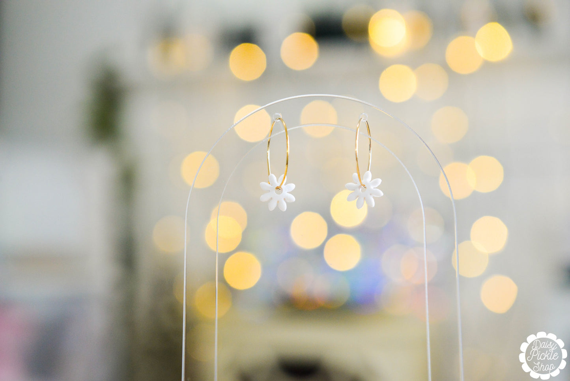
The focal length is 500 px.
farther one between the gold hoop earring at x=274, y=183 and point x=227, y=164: point x=227, y=164
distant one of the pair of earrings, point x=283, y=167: point x=283, y=167
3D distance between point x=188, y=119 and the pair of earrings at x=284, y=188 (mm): 76
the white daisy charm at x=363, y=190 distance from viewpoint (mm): 160
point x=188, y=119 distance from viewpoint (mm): 218
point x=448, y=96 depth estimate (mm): 208
